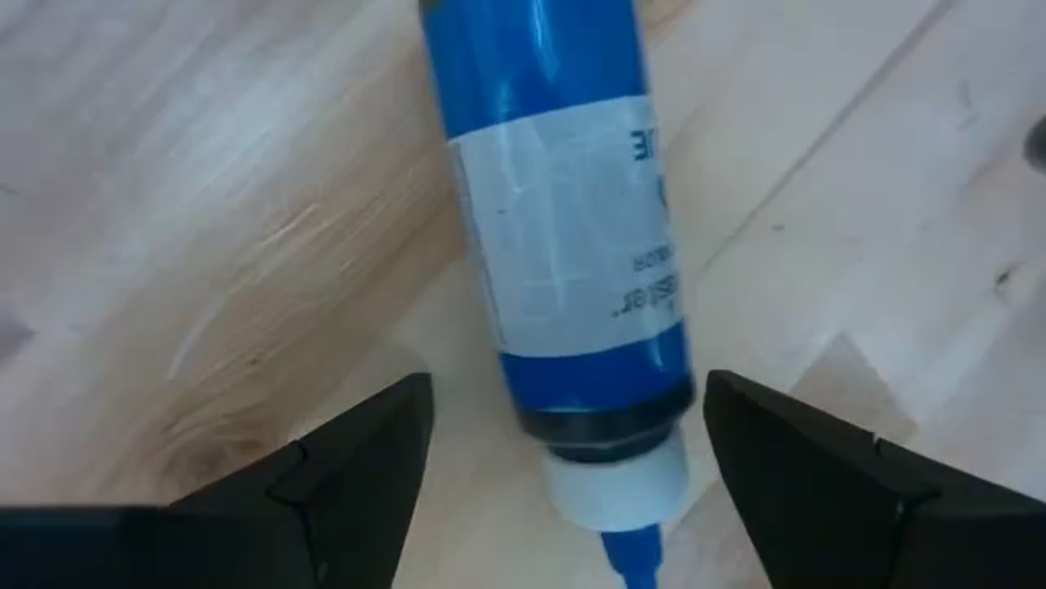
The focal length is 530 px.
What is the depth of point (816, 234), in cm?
13.1
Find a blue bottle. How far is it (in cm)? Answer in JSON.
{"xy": [540, 74], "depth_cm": 7.4}
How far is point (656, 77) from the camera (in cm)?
11.2
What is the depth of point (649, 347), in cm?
8.5
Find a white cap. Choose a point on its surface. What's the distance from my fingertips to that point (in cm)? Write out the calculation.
Where the fingertips would meet: pixel (575, 392), depth ≈ 11.0 cm
White cap: pixel (618, 496), depth ≈ 9.3 cm
Ahead = object depth - fingertip depth = 9.3 - 11.0 = -1.7 cm
Right of the fingertips ≈ 0.6 cm
Down from the fingertips ≈ 1.6 cm
Distance = sqrt(ahead^2 + right^2 + down^2) = sqrt((-1.7)^2 + 0.6^2 + 1.6^2) = 2.4 cm
